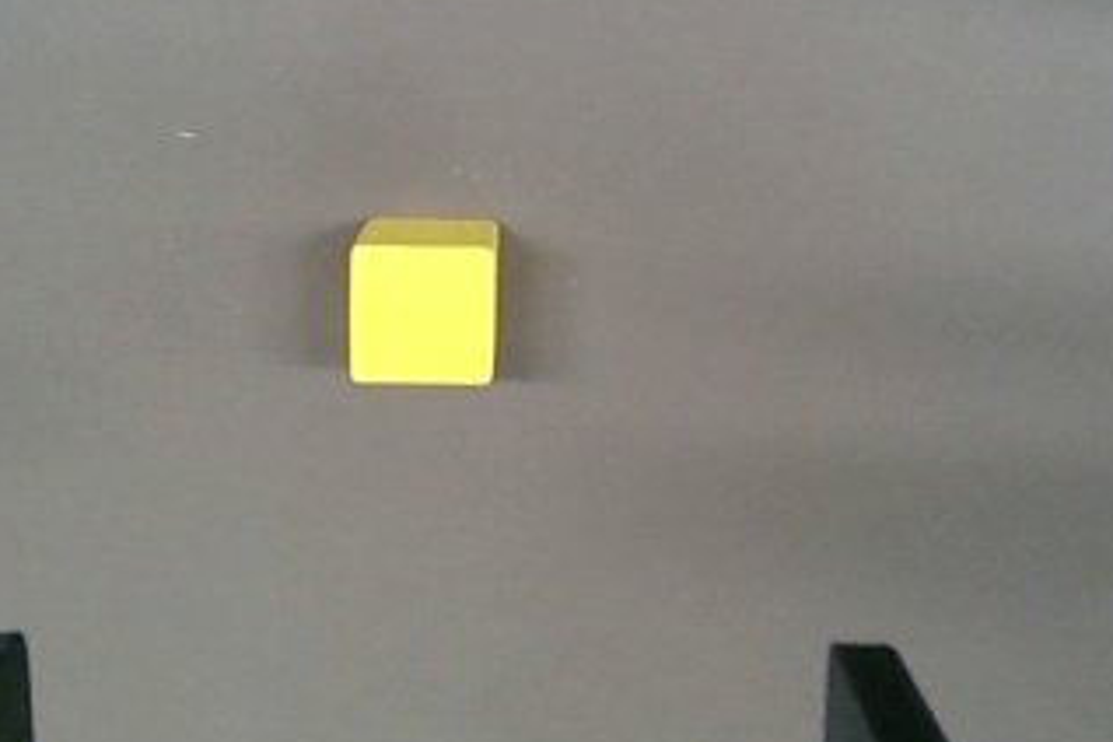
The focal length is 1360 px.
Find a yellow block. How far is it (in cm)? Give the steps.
Location: (425, 274)
Opposite edges: (351, 301), (495, 301)
Span in pixels = 495 - 351 = 144 px
True span ≈ 4.9 cm
Depth = focal length × true span / span in pixels = 1360 × 4.9 / 144 = 46.3 cm
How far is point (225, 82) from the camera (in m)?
0.500
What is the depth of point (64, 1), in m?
0.495
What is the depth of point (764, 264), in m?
0.512
